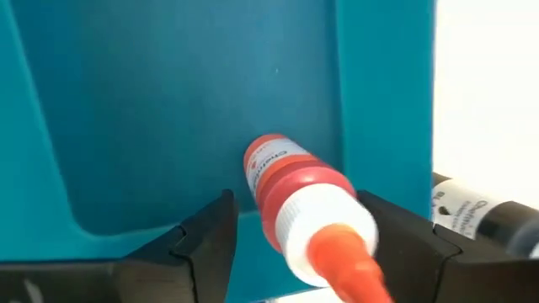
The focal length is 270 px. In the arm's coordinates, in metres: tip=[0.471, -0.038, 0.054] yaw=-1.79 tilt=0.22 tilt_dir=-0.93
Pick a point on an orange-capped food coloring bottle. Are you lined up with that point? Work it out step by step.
Orange-capped food coloring bottle: pixel (318, 224)
Going straight down, the gripper lands at: (297, 199)
Error right in the image ≈ -0.003 m
Error up in the image ≈ 0.006 m, after correcting for the viewing angle (in raw pixels, the point is below the landing spot)
Image right, in the arm's axes = (cos(yaw), sin(yaw)) = (cos(-1.79), sin(-1.79)) = (-0.217, -0.976)
Image up, in the arm's axes = (-sin(yaw), cos(yaw)) = (0.976, -0.217)
Move = error right × image right + error up × image up = -0.003 × (-0.217, -0.976) + 0.006 × (0.976, -0.217) = (0.007, 0.002) m
Goal = tip + move = (0.471, -0.038) + (0.007, 0.002) = (0.478, -0.036) m
Distance to move = √(0.007² + 0.002²) = 0.007 m
Lined up (within 0.02 m)? 0.007 < 0.02, so yes
